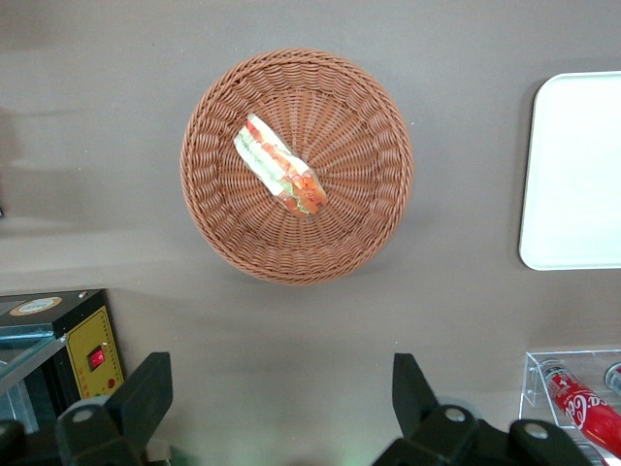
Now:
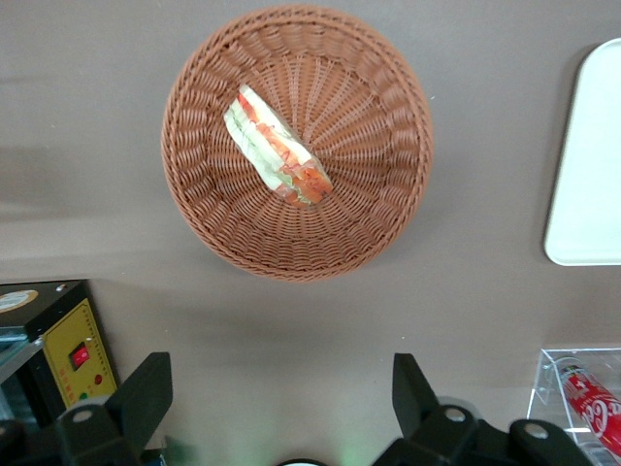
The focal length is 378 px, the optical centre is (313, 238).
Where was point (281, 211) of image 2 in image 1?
[283, 222]
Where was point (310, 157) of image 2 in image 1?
[307, 168]
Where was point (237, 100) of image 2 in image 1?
[245, 126]
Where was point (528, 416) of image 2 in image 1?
[520, 417]
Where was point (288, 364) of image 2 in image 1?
[289, 370]
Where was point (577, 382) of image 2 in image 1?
[560, 381]
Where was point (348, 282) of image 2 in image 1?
[344, 289]
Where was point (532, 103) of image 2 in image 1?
[497, 127]
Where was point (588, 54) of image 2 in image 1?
[540, 87]
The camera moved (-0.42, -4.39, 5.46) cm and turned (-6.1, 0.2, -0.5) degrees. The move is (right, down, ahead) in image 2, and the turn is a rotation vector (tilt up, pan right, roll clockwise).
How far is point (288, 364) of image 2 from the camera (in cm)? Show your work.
Same point in image 1: (289, 370)
Lens distortion: small
Without the rotation = (289, 370) rotated by (6.1, -0.2, 0.5) degrees = (287, 326)
Disparity in y = 326 − 364 = -38 px
Pixels from centre = 326 − 238 = 88 px
Depth = (focal length × move down − pixels from centre × move ahead) / disparity = (378 × (-4.39) − 88 × 5.46) / (-38) = (-1659.42 − 480.48) / (-38) = -2139.9 / (-38) = 56.3 cm
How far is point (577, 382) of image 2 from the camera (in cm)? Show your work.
Same point in image 1: (560, 381)
Lens distortion: small
Without the rotation = (560, 381) rotated by (6.1, -0.2, 0.5) degrees = (549, 338)
Disparity in y = 338 − 382 = -44 px
Pixels from centre = 338 − 238 = 100 px
Depth = (focal length × move down − pixels from centre × move ahead) / disparity = (378 × (-4.39) − 100 × 5.46) / (-44) = (-1659.42 − 546) / (-44) = -2205.42 / (-44) = 50.1 cm
